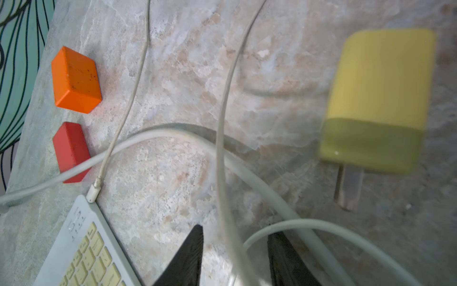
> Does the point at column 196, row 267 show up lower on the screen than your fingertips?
Yes.
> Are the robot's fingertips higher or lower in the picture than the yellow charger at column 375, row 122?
Lower.
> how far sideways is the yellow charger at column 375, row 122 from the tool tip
Right 5.3 centimetres.
